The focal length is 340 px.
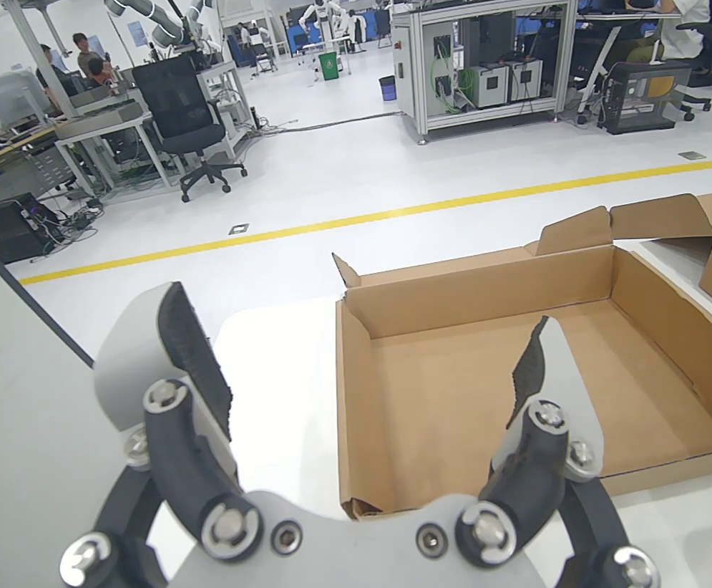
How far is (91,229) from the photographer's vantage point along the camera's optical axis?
9.508 feet

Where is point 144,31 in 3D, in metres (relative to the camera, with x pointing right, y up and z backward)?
(-2.162, 2.688, -3.358)

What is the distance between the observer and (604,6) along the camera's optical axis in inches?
97.62

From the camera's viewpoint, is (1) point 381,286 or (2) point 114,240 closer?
(1) point 381,286

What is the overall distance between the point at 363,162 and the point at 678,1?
8.375 feet

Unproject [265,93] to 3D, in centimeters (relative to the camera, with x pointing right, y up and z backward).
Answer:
(-142.6, 314.2, -532.8)

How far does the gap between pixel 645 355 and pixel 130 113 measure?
12.721ft

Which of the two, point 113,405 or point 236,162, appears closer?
point 113,405

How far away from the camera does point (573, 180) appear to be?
208.1 centimetres

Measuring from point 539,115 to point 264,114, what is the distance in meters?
3.340

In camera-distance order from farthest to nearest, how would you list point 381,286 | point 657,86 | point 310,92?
point 310,92 > point 657,86 > point 381,286

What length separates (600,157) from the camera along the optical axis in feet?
7.317

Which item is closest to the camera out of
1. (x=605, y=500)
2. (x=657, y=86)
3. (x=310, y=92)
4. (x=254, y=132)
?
(x=605, y=500)

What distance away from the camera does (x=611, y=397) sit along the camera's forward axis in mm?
300

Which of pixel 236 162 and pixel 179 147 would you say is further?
pixel 236 162

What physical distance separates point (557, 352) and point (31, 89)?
5026mm

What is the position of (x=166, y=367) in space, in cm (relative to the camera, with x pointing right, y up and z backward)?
(-4.8, -1.8, -8.5)

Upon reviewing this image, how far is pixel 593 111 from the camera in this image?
9.175 ft

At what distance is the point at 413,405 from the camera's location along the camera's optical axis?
33.2cm

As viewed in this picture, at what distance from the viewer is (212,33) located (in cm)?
376.0

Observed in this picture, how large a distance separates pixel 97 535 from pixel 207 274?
6.875 feet

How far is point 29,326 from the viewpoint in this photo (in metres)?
0.461

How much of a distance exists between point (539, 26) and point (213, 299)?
3.526m
